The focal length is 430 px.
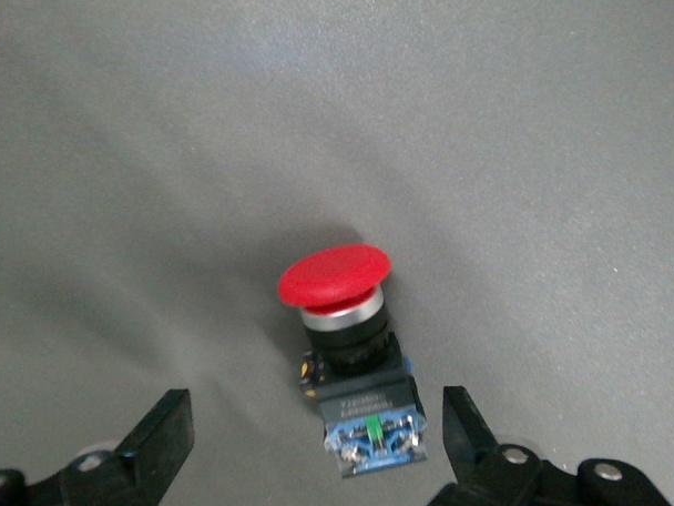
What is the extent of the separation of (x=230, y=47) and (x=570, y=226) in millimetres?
139

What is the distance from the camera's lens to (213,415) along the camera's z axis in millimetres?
183

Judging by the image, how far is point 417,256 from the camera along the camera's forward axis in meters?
0.16

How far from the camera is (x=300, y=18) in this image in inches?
5.64

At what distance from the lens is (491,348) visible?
6.82 inches

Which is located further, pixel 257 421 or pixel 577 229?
pixel 257 421

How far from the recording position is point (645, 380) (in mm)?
176

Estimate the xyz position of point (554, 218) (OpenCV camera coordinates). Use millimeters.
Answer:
(82, -13, 159)

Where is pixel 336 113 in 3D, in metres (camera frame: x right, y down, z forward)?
(0.000, -0.049, 0.151)

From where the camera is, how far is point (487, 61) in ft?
0.48

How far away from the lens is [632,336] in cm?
17.1

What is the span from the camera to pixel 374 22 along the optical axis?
143 millimetres

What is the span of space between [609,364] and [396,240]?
0.10 m

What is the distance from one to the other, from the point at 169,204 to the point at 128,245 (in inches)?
0.92

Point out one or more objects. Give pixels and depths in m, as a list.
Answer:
- red button (343, 326): 0.139 m

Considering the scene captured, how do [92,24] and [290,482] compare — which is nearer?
[92,24]

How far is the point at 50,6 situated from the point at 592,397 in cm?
25.1

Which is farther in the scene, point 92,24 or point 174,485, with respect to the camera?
point 174,485
